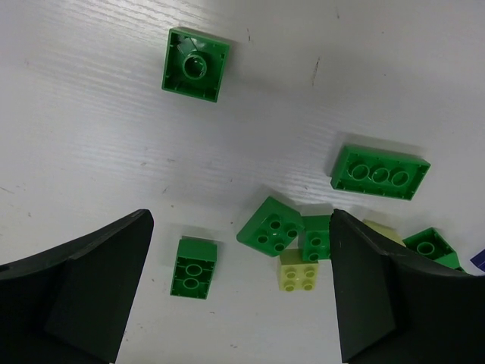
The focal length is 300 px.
**Question:** Am I to the right of the pale yellow-green brick at [297, 274], meaning I should slide left?
**Answer:** nope

**Question:** What is the fingertip distance to the green brick at [367, 171]? Round it. Reply in plain English.
**Answer:** From the end effector fingertips to the green brick at [367, 171] it is 0.12 m.

**Question:** What's the approach distance from the fingertips to the pale yellow-green brick at [297, 274]? Round it. Reply in plain English.
**Answer:** In the pointing direction, the distance still to close between the jaws and the pale yellow-green brick at [297, 274] is 0.02 m.

